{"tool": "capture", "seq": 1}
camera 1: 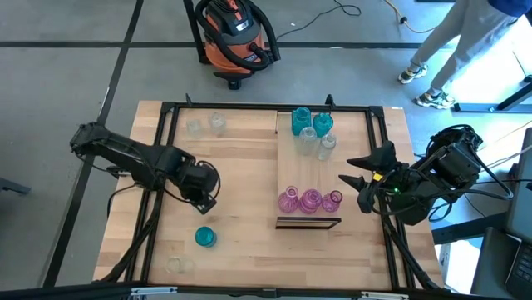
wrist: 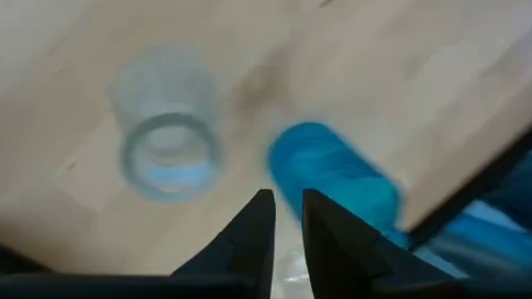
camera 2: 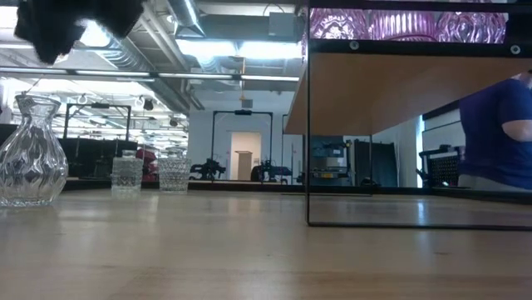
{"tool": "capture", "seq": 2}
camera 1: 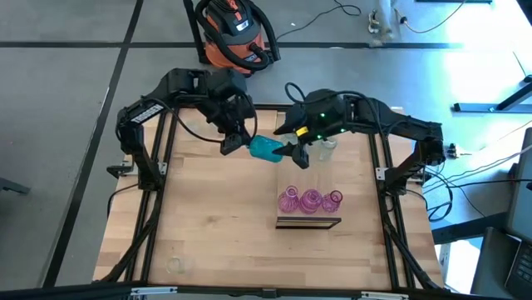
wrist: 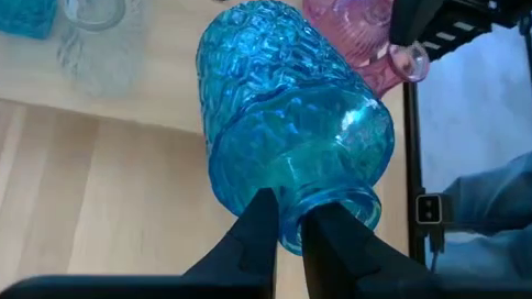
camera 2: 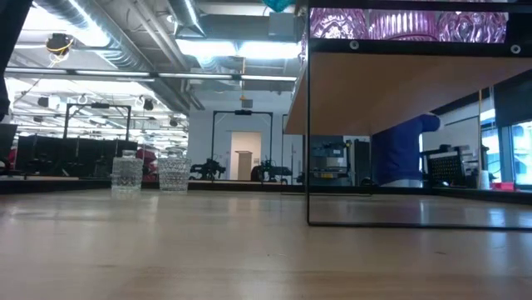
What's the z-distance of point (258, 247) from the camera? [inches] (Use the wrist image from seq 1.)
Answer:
2.7 inches
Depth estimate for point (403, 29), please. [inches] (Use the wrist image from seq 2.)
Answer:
5.5 inches
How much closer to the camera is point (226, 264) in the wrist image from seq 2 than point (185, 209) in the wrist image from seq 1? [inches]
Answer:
8.7 inches
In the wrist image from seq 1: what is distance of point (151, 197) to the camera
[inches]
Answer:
10.6 inches
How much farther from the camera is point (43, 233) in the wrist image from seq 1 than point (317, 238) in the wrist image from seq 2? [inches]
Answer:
6.9 inches
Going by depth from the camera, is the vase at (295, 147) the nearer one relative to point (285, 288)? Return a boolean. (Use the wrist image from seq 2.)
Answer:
true
